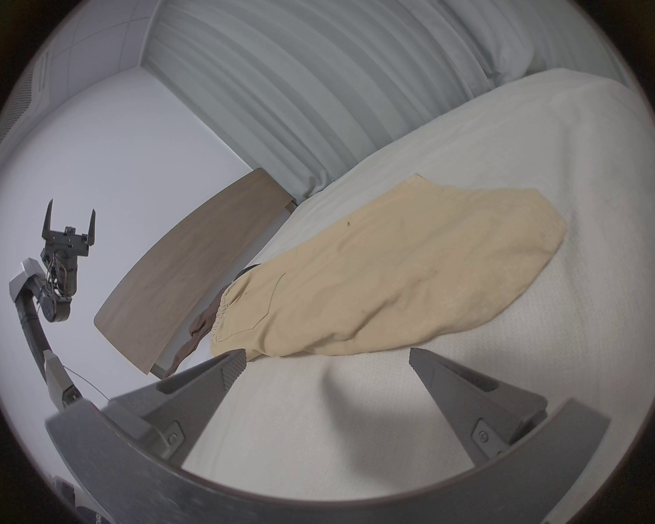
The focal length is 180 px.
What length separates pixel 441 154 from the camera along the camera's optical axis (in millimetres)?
272

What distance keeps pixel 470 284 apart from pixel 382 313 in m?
0.056

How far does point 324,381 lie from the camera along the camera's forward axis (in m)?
0.120

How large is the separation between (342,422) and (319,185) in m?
1.352

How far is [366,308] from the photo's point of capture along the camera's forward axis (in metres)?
0.113

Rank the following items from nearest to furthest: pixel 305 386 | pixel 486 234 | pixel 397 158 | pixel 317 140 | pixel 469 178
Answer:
pixel 486 234, pixel 305 386, pixel 469 178, pixel 397 158, pixel 317 140

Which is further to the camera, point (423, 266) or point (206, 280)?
point (206, 280)

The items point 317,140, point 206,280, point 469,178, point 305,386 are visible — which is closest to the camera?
point 305,386

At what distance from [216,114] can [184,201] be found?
0.760 metres

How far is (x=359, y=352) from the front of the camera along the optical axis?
4.71 inches

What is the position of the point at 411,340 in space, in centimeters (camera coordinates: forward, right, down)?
(9.2, 4.9, 4.5)

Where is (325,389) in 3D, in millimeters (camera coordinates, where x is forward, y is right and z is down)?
(114, -1, 93)

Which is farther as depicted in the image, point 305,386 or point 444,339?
point 305,386

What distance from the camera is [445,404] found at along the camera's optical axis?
0.173 feet

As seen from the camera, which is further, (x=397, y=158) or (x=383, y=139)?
(x=383, y=139)

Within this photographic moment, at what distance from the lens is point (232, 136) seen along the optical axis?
3.594 feet

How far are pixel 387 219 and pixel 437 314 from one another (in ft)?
0.485

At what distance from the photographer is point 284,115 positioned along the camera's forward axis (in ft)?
3.039

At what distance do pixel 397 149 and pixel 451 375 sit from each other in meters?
0.773

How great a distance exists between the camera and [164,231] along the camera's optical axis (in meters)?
0.808

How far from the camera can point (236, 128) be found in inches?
40.97

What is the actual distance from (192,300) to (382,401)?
1.025 metres

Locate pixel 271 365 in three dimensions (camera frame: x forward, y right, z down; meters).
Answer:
(0.176, -0.062, 0.114)
